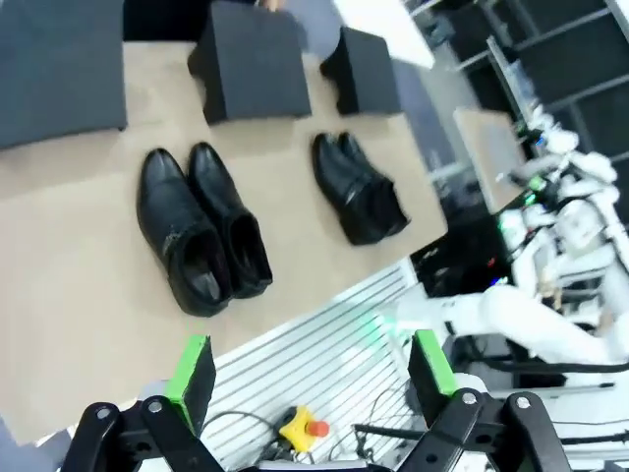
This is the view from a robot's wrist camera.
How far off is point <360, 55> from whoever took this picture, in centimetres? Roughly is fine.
83 cm.
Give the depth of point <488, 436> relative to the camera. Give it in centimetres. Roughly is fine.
9 cm.
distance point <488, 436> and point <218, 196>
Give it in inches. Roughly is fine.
20 in.
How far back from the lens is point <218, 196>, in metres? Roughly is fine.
0.53 m.
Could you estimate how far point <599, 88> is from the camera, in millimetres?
2970 mm.
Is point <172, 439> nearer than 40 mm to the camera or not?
No.
